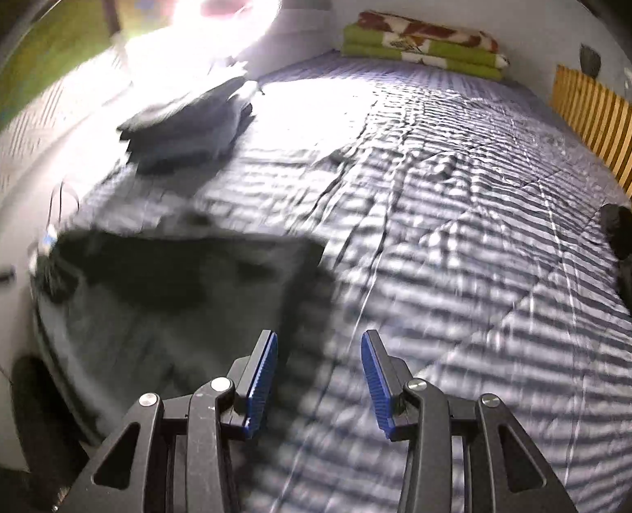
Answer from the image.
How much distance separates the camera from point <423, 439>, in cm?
4.7
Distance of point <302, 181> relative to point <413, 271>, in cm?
16.6
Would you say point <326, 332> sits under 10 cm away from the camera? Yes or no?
No
